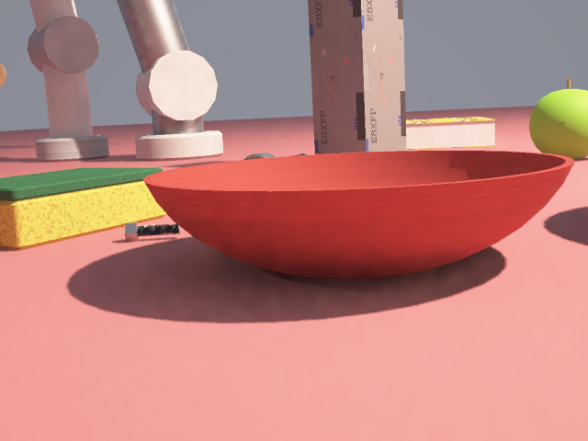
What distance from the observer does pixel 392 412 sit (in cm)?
14.5

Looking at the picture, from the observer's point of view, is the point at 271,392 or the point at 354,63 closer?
the point at 271,392

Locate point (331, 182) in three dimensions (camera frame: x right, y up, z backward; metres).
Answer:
(0.019, 0.019, -0.361)

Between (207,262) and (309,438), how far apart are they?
171 millimetres

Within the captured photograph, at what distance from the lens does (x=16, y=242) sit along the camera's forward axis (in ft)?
1.140

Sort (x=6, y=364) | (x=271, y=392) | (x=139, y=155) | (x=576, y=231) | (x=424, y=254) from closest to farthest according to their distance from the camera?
(x=271, y=392) < (x=6, y=364) < (x=424, y=254) < (x=576, y=231) < (x=139, y=155)

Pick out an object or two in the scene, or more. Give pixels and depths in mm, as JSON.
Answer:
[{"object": "sponge", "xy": [73, 204], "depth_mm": 374}, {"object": "bolt", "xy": [149, 231], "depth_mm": 358}]

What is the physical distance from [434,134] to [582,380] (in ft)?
2.677

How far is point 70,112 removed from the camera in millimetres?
1096

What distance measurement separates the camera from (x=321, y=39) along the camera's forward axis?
74.0 cm

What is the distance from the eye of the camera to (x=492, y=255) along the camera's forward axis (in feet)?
0.931

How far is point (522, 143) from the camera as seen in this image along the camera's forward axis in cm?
95.9

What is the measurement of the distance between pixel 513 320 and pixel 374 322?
0.038 meters

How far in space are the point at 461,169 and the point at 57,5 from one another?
898 millimetres

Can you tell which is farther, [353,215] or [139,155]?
[139,155]

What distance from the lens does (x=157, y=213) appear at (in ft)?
1.411

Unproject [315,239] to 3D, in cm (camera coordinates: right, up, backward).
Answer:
(0.7, -0.6, -22.2)

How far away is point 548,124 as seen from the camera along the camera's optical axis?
2.172ft
